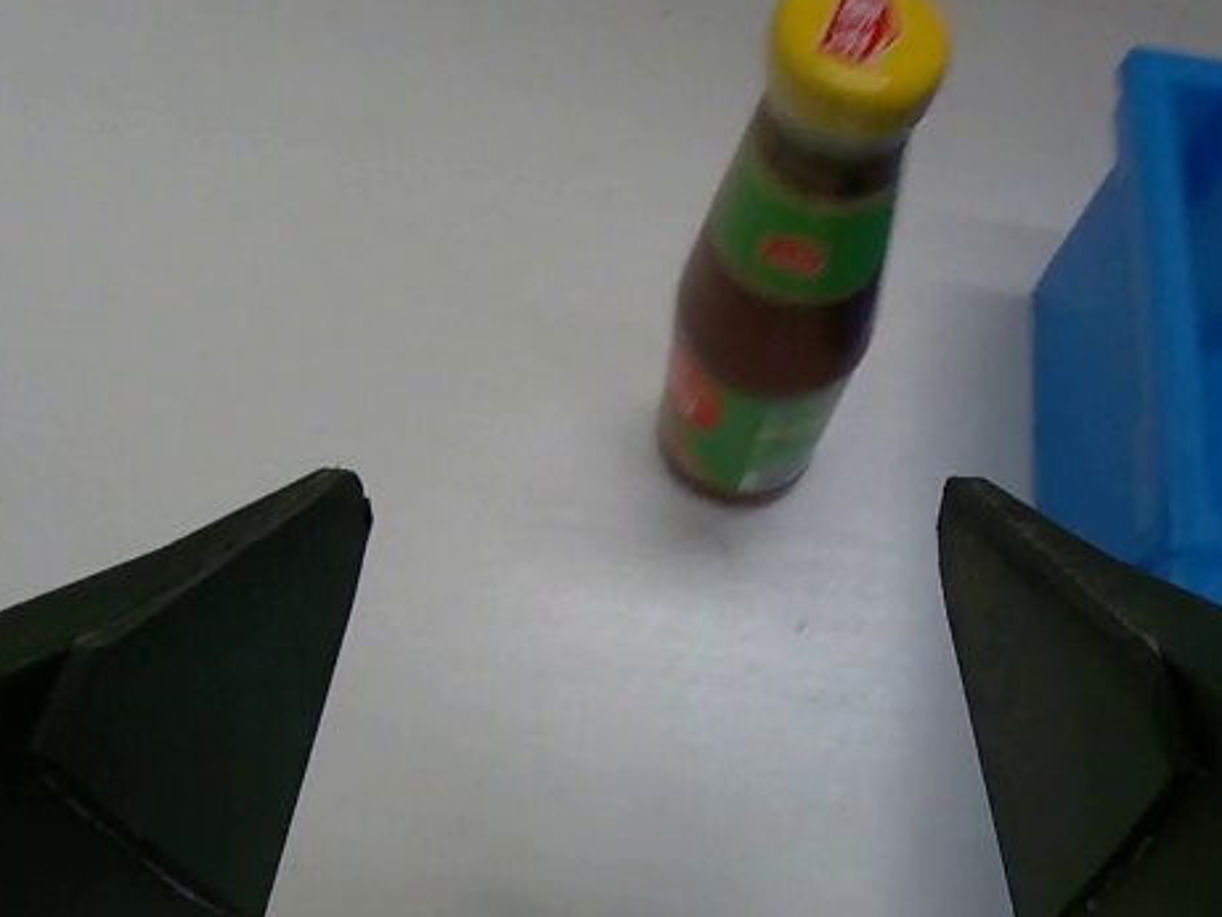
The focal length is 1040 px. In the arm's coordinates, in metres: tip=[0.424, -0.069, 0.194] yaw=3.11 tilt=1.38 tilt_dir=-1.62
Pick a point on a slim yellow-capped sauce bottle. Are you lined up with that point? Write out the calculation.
Slim yellow-capped sauce bottle: pixel (796, 266)
Where the gripper would land, going straight down: (601, 725)
Error right in the picture ~ 0.034 m
Error up in the picture ~ 0.071 m
Picture right, in the arm's axes = (cos(yaw), sin(yaw)) = (cos(3.11), sin(3.11)) = (-1.000, 0.032)
Picture up, in the arm's axes = (-sin(yaw), cos(yaw)) = (-0.032, -1.000)
Move = error right * picture right + error up * picture up = 0.034 * (-1.000, 0.032) + 0.071 * (-0.032, -1.000) = (-0.036, -0.070) m
Goal = tip + move = (0.424, -0.069) + (-0.036, -0.070) = (0.388, -0.139) m
Length of the move = sqrt((-0.036)**2 + (-0.070)**2) = 0.079 m
Lined up (within 0.02 m)? 0.079 >= 0.02, so no
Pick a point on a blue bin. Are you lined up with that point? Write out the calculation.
Blue bin: pixel (1157, 345)
Where the gripper would land, going straight down: (601, 725)
Error right in the picture ~ 0.129 m
Error up in the picture ~ 0.073 m
Picture right, in the arm's axes = (cos(yaw), sin(yaw)) = (cos(3.11), sin(3.11)) = (-1.000, 0.032)
Picture up, in the arm's axes = (-sin(yaw), cos(yaw)) = (-0.032, -1.000)
Move = error right * picture right + error up * picture up = 0.129 * (-1.000, 0.032) + 0.073 * (-0.032, -1.000) = (-0.131, -0.069) m
Goal = tip + move = (0.424, -0.069) + (-0.131, -0.069) = (0.293, -0.138) m
Length of the move = sqrt((-0.131)**2 + (-0.069)**2) = 0.148 m
Lined up (within 0.02 m)? 0.148 >= 0.02, so no
